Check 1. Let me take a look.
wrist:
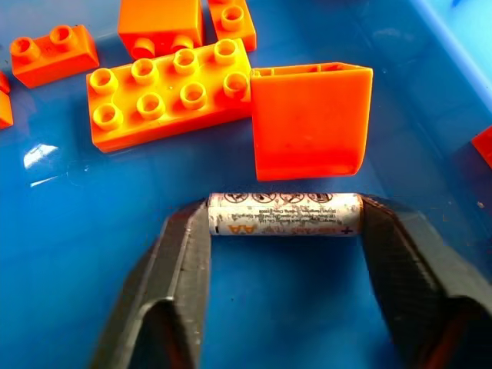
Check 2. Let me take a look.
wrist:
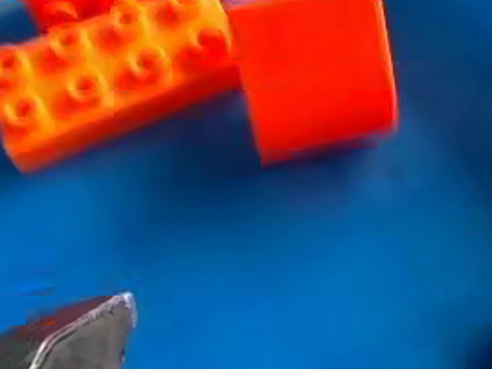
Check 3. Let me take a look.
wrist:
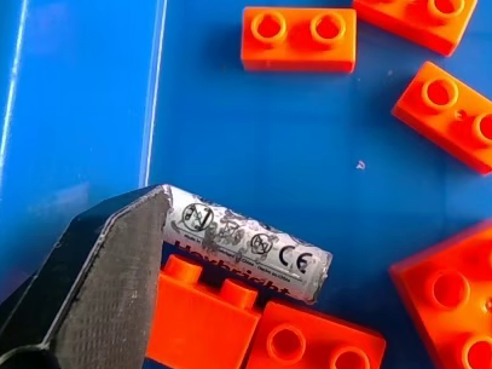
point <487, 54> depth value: 0.123 metres
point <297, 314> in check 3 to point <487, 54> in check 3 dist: 0.085 metres
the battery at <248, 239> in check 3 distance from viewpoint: 0.114 metres
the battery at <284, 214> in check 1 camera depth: 0.091 metres
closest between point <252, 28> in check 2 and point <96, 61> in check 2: point <252, 28> in check 2
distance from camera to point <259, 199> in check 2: 0.161 metres
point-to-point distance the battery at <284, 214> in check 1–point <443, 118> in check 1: 0.067 metres
